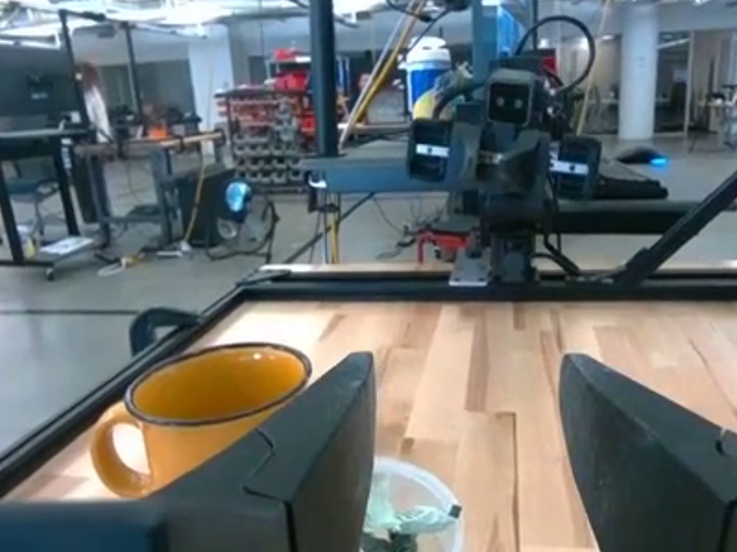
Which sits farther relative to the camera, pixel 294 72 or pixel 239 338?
pixel 294 72

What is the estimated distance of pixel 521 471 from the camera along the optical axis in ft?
1.123

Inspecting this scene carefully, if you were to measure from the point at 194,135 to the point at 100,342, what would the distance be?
1.658m

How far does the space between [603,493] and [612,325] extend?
438mm

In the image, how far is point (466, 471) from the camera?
1.146ft

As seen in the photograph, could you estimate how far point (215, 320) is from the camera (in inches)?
22.98

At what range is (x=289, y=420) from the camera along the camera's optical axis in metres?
0.078

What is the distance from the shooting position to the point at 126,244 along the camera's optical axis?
3724mm

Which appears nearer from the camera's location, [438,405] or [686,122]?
[438,405]

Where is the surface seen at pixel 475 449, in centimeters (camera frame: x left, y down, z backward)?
(-6.6, 10.7, -36.5)

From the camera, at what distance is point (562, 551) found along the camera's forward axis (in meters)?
0.286

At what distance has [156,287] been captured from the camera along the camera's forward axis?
3.016 meters

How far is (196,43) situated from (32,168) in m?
1.218

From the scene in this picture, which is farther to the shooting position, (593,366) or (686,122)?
(686,122)

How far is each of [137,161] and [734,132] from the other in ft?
12.062

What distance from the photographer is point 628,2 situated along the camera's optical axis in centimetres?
308.6

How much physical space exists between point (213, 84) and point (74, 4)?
943mm

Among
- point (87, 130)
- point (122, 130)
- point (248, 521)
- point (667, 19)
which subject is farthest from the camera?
point (122, 130)

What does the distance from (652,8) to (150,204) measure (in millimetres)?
3241

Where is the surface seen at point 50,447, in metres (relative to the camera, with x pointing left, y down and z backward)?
(0.213, 0.116, -0.418)

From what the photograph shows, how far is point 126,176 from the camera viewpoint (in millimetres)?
4092

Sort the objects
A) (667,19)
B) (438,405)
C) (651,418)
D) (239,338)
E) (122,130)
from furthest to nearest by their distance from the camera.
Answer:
(122,130) → (667,19) → (239,338) → (438,405) → (651,418)

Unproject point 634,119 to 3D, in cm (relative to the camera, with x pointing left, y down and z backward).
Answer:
(-150.3, -88.7, -326.0)
